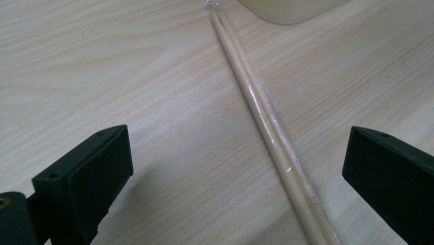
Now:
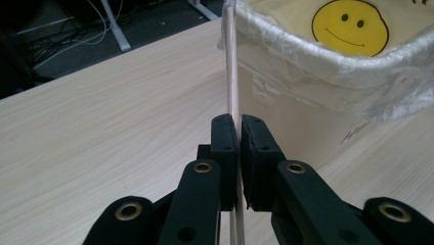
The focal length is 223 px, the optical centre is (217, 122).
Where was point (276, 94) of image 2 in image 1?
out of view
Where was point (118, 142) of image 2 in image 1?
out of view
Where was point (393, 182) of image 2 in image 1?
[401, 47]
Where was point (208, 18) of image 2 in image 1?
out of view
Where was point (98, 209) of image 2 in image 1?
out of view
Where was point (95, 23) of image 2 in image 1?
out of view
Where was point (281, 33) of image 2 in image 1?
out of view
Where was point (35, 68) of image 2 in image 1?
out of view
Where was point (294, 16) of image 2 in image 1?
out of view
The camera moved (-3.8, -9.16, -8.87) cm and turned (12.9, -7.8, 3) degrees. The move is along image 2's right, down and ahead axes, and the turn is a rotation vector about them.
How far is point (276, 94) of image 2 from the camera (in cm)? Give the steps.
Same point in image 1: out of view, so can't triangulate
Depth by eye ≈ 19.1 cm
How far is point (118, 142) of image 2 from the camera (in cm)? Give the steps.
Same point in image 1: out of view, so can't triangulate
Depth by eye ≈ 29.7 cm
